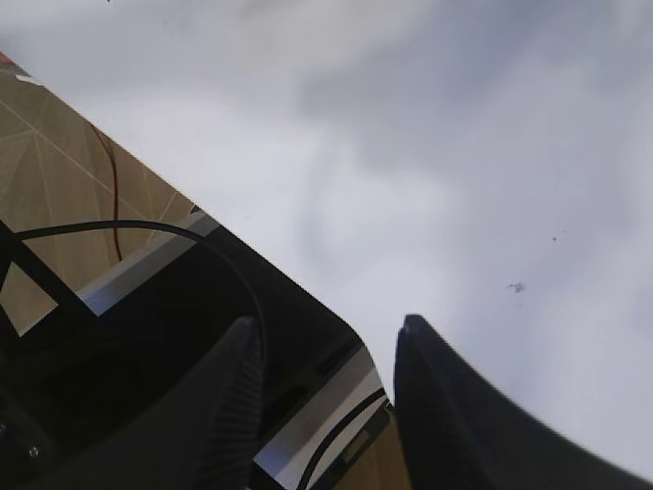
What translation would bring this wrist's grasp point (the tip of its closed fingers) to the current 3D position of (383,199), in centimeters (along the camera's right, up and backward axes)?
(3.1, 3.9, -14.9)

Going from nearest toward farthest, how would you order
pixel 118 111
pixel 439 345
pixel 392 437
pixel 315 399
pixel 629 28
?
pixel 439 345 → pixel 629 28 → pixel 118 111 → pixel 315 399 → pixel 392 437

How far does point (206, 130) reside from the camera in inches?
11.63

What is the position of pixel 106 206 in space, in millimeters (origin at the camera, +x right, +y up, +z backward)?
(-581, 49, -1321)

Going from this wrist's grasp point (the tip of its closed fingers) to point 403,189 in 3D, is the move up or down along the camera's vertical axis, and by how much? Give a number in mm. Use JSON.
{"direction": "up", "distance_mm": 45}

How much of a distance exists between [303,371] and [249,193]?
441 mm

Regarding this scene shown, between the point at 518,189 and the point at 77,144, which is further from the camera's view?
the point at 77,144

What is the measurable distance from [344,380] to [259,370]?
2.276 feet

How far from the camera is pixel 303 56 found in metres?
0.276

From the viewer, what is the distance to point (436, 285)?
0.266m

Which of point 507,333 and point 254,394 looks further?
point 507,333

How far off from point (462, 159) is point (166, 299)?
16.37 inches

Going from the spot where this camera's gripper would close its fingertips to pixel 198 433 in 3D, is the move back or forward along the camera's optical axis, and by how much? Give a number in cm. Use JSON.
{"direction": "back", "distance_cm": 4.9}

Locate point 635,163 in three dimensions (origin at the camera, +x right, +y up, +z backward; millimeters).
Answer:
(143, 29, -235)

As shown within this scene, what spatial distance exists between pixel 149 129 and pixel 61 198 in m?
1.228

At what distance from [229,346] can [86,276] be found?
1.419 m

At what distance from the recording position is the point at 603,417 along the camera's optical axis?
0.815 ft

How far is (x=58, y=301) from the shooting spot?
1.648 feet

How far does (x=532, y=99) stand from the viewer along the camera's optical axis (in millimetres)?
245

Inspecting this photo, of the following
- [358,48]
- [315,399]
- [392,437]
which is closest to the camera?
[358,48]

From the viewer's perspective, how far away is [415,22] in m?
0.257

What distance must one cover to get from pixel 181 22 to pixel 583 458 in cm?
29.7

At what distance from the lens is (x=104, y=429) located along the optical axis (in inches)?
14.67

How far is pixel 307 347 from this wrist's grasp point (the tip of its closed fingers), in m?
0.567

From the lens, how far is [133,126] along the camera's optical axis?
30.8 cm

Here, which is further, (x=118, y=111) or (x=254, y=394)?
(x=118, y=111)

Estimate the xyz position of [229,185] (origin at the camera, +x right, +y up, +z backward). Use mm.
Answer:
(-58, 24, -295)
